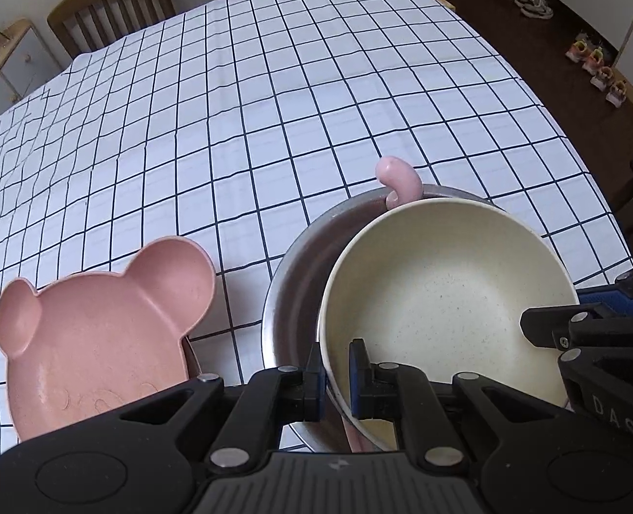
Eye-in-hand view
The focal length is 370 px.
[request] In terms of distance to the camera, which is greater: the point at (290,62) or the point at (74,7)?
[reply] The point at (74,7).
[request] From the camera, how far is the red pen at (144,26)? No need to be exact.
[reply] Not in frame.
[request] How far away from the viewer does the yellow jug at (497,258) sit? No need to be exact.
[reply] Not in view.
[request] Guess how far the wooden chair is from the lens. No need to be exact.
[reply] About 85 centimetres.
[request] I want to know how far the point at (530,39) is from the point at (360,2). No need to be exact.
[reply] About 168 centimetres.
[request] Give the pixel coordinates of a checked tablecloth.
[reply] (293,84)
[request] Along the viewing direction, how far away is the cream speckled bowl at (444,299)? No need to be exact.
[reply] About 17 centimetres.
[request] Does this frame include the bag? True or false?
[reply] False.
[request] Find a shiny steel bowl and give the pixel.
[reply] (293,299)
